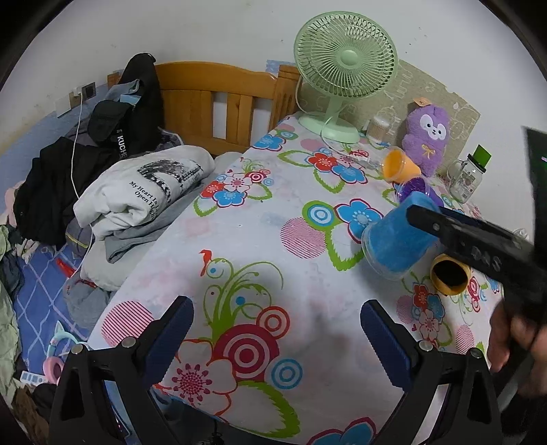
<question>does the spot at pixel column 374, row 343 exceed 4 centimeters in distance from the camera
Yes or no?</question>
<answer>yes</answer>
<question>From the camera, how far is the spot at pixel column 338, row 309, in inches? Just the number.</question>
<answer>7.8</answer>
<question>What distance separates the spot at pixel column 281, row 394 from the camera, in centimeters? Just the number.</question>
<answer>13.9</answer>
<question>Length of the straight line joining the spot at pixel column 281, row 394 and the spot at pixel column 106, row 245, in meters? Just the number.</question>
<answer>0.443</answer>
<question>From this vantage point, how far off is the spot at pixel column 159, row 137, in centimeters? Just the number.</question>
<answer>69.5</answer>
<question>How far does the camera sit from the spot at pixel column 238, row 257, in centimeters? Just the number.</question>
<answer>21.7</answer>
